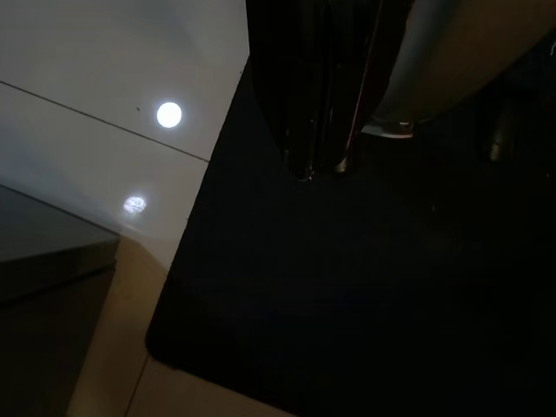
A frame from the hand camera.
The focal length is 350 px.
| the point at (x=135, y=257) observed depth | 67.2 cm |
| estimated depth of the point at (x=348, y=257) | 63.8 cm |
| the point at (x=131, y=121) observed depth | 67.2 cm |
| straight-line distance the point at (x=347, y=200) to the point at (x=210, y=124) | 29.3 cm |
